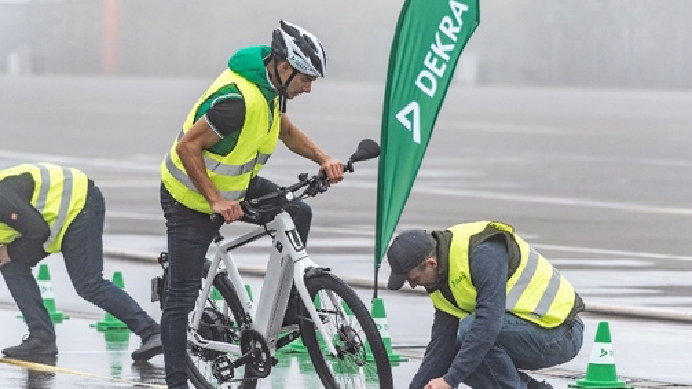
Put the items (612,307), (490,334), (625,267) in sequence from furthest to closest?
(625,267) → (612,307) → (490,334)

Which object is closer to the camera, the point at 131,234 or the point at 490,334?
the point at 490,334

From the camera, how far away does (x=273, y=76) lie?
1493cm

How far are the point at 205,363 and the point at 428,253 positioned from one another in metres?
2.56

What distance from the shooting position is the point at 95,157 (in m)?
60.4

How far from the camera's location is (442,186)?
158 ft

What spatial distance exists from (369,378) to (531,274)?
2.81ft

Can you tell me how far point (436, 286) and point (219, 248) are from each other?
1.93 metres

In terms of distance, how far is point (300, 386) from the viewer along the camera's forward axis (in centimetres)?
1752

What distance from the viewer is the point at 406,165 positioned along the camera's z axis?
18125 millimetres

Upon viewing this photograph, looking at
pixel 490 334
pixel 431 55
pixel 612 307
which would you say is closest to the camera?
pixel 490 334

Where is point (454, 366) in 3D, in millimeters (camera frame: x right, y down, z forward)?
(449, 711, 14252)

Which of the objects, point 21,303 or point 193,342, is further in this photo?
point 21,303

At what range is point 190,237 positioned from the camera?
50.5 feet

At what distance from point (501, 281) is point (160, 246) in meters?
17.5

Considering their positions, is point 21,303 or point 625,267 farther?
point 625,267

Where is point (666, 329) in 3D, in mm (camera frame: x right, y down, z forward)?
(1983, 834, 21361)

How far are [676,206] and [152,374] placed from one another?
25.7 m

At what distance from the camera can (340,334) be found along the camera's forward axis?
14892mm

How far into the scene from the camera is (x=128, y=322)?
1906cm

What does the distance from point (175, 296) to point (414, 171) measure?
2915 mm

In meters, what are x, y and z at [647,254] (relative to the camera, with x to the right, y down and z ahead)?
(2.76, 0.55, 31.60)

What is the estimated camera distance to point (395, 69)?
1799 centimetres
